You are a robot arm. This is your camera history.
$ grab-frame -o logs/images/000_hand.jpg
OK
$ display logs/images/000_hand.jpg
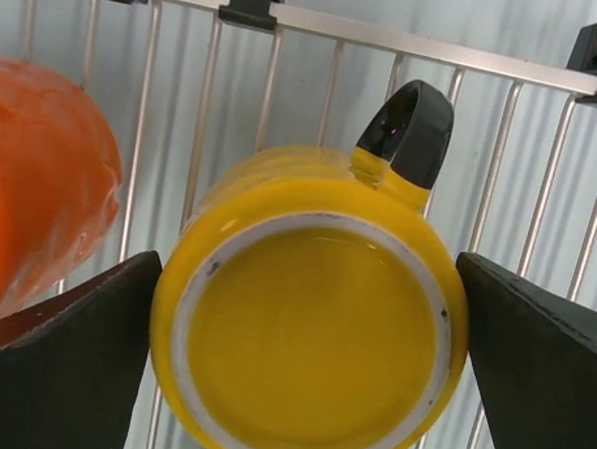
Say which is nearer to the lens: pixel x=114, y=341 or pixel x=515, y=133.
Pixel x=114, y=341
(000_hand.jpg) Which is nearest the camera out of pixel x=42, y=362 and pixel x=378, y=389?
Pixel x=42, y=362
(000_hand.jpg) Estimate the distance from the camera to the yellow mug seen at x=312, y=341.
12.8 cm
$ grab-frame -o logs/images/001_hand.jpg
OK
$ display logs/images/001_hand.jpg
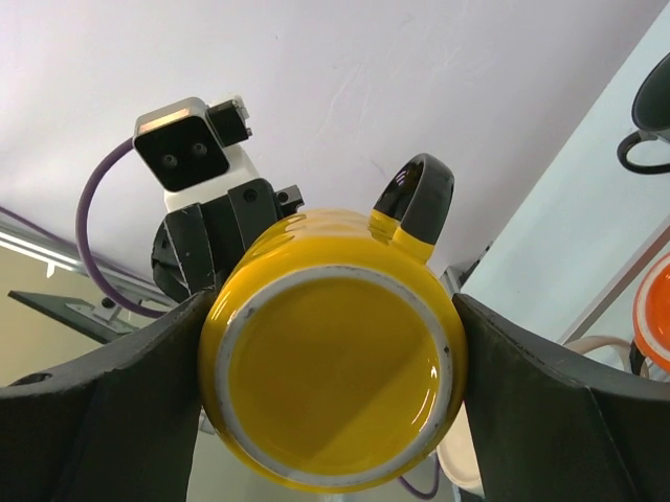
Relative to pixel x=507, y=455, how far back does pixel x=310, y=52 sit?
51.9 cm
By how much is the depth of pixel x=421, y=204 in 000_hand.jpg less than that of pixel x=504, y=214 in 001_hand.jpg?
59.4 cm
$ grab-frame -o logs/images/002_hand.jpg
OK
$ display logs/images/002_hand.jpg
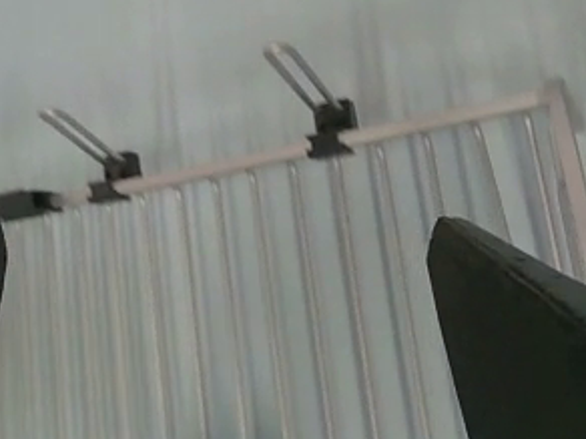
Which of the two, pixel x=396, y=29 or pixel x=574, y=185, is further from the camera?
Pixel x=396, y=29
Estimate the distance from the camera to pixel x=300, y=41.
46.1 cm
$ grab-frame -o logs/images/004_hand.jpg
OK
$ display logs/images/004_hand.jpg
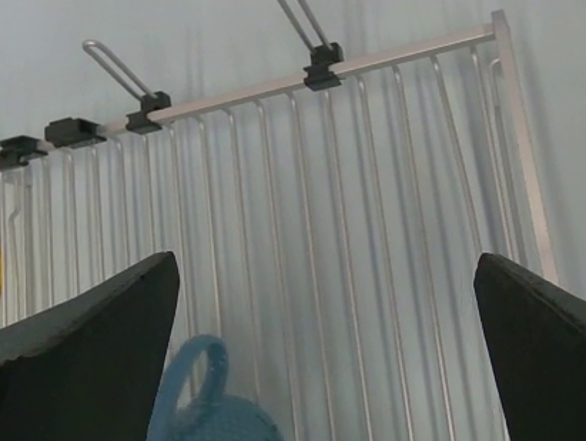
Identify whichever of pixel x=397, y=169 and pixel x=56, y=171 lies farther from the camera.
Pixel x=56, y=171
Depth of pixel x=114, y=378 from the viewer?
11.1 cm
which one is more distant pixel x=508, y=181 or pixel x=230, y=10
Pixel x=230, y=10
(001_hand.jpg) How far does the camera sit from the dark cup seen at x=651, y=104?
36.4 cm
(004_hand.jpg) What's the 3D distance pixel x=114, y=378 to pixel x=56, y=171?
42.7 cm
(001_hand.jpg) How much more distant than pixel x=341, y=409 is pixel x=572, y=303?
33.5 cm
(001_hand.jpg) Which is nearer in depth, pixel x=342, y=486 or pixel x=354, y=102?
Pixel x=342, y=486
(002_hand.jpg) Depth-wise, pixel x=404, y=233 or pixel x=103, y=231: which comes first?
Pixel x=404, y=233
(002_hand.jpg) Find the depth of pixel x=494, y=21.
41.9 cm
